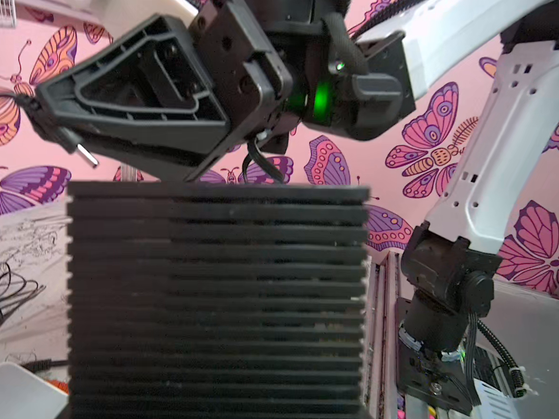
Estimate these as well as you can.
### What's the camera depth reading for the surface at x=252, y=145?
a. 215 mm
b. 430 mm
a

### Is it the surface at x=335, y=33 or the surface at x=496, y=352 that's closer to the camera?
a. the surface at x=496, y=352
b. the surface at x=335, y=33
b

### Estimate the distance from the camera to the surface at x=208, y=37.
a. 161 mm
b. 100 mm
a

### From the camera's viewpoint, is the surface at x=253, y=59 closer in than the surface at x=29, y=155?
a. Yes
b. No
a

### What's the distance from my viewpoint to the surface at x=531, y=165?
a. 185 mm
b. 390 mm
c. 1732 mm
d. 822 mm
b

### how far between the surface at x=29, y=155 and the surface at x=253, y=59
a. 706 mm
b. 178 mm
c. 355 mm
a

